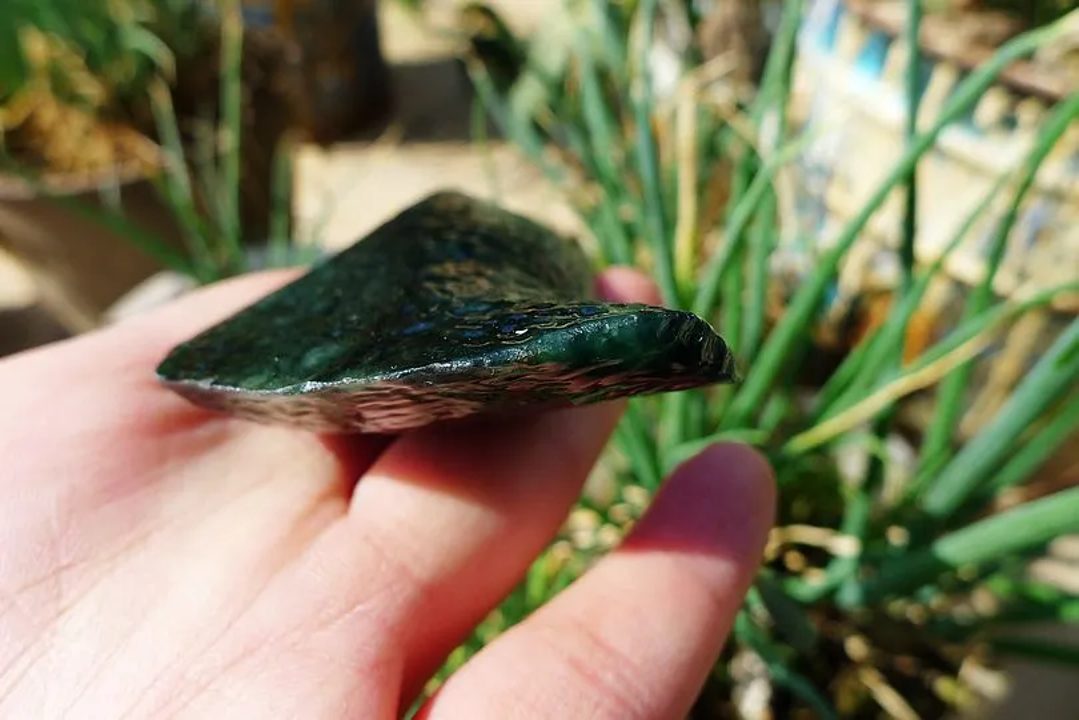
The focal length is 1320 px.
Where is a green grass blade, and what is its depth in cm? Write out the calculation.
Pixel: (855, 224)
Edge pixels: (723, 424), (1055, 24)
Size in the image = √((1055 − 723)² + (424 − 24)²) = 520 px
Real size ≈ 15.0 cm
Distance = focal length × real size ÷ size in the image = 1320 × 15.0 ÷ 520 = 38.1 cm
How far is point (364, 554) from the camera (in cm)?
36.6
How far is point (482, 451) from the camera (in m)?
0.38
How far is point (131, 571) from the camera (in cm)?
36.5
